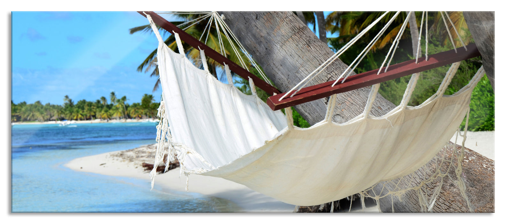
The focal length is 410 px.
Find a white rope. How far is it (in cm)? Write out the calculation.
Location: (332, 58)
Edges: (279, 100), (388, 12)
Size in the image = sqrt((388 - 279)**2 + (100 - 12)**2) = 140 px
Real size ~ 55.9 cm
Distance = focal length * real size / size in the image = 410 * 55.9 / 140 = 163.7 cm
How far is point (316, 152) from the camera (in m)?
1.541
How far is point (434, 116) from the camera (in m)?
1.630
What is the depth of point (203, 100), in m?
2.231
